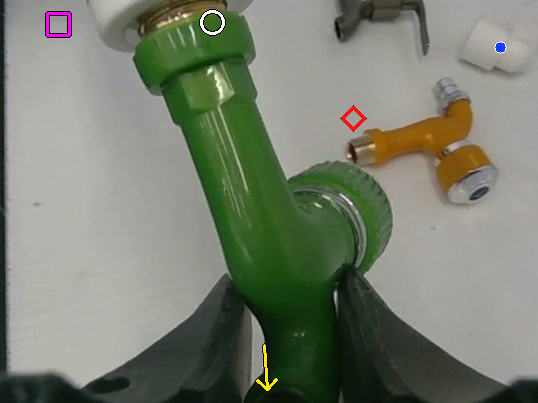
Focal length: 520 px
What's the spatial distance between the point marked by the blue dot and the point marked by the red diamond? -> 5.3 in
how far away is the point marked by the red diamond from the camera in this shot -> 15.8 in
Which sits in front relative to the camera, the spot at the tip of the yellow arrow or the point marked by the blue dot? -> the spot at the tip of the yellow arrow
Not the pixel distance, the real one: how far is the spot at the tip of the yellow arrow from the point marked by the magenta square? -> 15.8 in
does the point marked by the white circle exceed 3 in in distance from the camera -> yep
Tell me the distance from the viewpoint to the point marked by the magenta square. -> 16.8 in
